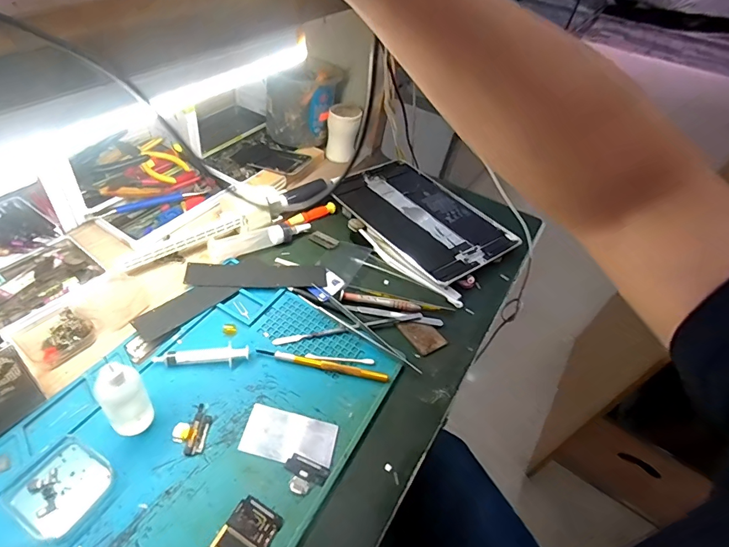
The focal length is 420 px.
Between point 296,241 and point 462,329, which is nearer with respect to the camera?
point 462,329

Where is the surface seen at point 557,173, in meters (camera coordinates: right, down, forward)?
(0.117, -0.062, 0.273)

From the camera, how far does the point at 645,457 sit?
1.041m

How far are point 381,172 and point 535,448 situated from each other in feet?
3.052

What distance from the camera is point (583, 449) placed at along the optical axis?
1.142 m

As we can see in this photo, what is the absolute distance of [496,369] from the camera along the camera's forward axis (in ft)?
4.109

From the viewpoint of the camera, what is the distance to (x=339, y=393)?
0.408 meters

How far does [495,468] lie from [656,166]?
1.140 m

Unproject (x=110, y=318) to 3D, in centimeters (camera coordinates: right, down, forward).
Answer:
(-26.4, 4.7, 40.9)

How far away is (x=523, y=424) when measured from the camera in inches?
48.35

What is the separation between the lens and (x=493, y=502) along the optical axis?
25.85 inches

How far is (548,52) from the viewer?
0.803ft

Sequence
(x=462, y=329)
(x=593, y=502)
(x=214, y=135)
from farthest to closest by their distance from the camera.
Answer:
(x=593, y=502) → (x=214, y=135) → (x=462, y=329)

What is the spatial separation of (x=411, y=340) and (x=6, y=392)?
0.381 metres

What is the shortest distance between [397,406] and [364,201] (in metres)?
0.313

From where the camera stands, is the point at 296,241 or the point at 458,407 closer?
the point at 296,241

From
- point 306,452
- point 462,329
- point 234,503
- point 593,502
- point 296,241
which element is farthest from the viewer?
point 593,502

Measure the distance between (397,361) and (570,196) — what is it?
0.232 metres

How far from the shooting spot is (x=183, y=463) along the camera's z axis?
335mm

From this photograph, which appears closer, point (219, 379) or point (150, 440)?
point (150, 440)

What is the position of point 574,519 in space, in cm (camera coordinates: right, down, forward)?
(53.1, 62.9, 114.1)

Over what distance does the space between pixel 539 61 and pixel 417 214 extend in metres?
0.370

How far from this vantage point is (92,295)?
420mm
